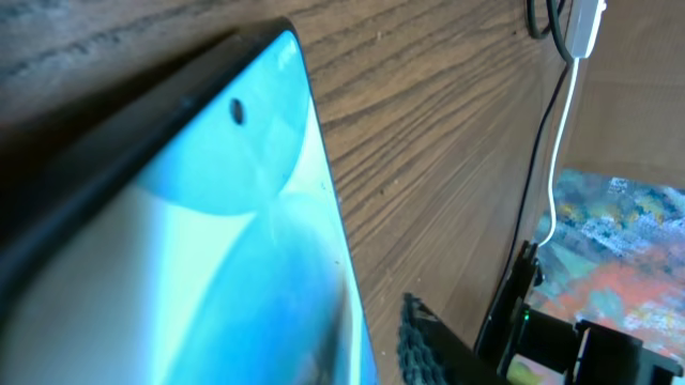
Q: what depth is the point at 170,27 at
A. 6 cm
B. 13 cm
A: A. 6 cm
Q: what depth is the point at 97,78 at
A. 9 cm
B. 5 cm
A: B. 5 cm
Q: what depth is the point at 124,77 at
A. 9 cm
B. 4 cm
C. 2 cm
D. 6 cm
A: D. 6 cm
